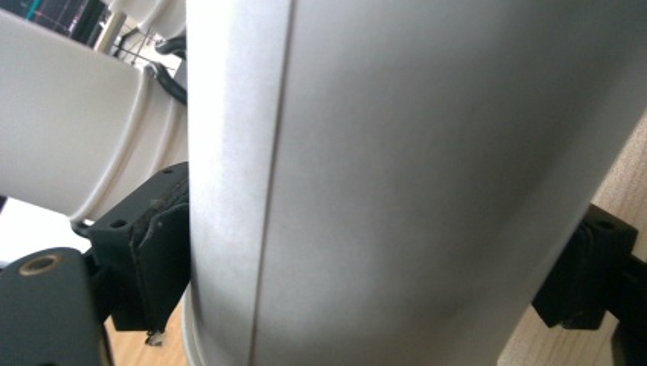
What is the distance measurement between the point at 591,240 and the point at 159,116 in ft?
0.533

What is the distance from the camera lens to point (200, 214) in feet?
0.204

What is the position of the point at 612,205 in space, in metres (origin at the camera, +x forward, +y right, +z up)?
(0.126, 0.111, -0.008)

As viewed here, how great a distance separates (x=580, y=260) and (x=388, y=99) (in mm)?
57

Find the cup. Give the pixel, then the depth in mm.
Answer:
(397, 153), 43 mm

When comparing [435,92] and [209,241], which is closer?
[435,92]

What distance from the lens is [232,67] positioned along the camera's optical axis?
1.80 inches

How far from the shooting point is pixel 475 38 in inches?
1.45

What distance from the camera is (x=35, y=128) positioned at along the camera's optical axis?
0.126 metres

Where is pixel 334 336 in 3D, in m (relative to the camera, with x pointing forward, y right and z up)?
(0.060, 0.002, -0.028)

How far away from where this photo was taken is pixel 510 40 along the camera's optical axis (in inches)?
1.45

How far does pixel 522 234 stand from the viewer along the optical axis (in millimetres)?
53

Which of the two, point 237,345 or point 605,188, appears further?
point 605,188

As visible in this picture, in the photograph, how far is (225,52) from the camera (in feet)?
0.149

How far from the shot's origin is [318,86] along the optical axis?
0.137 ft

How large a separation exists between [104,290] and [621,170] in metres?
0.174

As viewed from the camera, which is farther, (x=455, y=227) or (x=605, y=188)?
(x=605, y=188)
